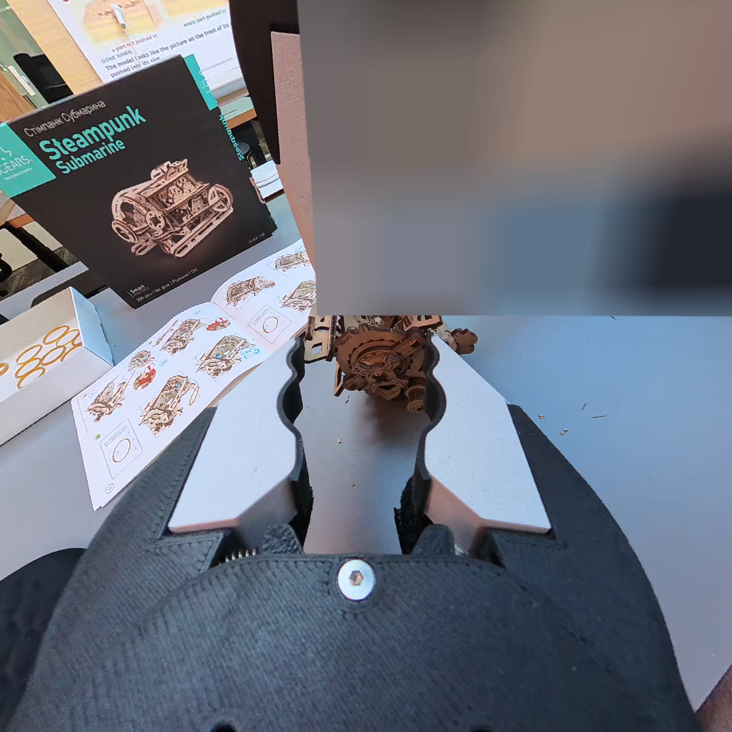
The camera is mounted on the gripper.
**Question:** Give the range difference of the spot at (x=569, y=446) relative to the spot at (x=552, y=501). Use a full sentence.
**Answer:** Taking the spot at (x=552, y=501) as the reference, the spot at (x=569, y=446) is farther away by 3.5in.

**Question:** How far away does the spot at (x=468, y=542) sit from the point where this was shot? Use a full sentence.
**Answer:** Along the camera's viewing axis, the spot at (x=468, y=542) is 2.6in out.

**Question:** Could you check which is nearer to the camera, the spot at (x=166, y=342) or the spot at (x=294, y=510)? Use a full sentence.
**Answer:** Between the spot at (x=294, y=510) and the spot at (x=166, y=342), the nearer to the camera turns out to be the spot at (x=294, y=510).

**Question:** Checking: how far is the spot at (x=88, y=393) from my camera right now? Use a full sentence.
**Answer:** Relative to the camera, the spot at (x=88, y=393) sits at a depth of 11.0in.

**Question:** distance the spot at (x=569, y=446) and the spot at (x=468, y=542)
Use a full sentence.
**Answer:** Going straight from the spot at (x=569, y=446) to the spot at (x=468, y=542) covers 4.8in.

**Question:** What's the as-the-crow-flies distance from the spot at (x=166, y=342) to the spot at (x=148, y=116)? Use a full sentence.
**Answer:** The real-world distance between the spot at (x=166, y=342) and the spot at (x=148, y=116) is approximately 8.0in.

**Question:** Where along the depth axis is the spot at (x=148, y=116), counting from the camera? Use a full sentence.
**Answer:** From the viewpoint of this photo, the spot at (x=148, y=116) is 10.9in away.

